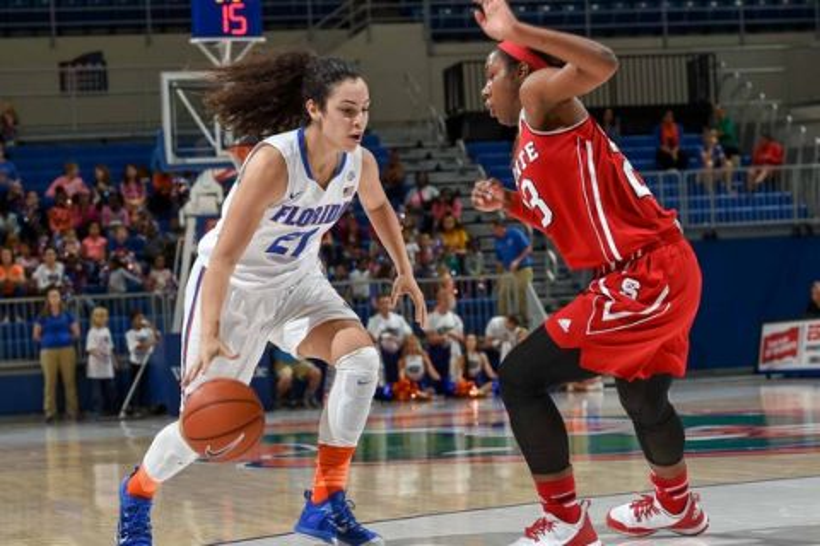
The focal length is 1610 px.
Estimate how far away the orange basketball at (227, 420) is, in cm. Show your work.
Endpoints: (179, 420), (265, 420)
Actual size ≈ 30.8 cm
Size in pixels = 265 - 179 = 86 px
Distance = focal length * actual size / size in pixels = 1610 * 30.8 / 86 = 576.6 cm
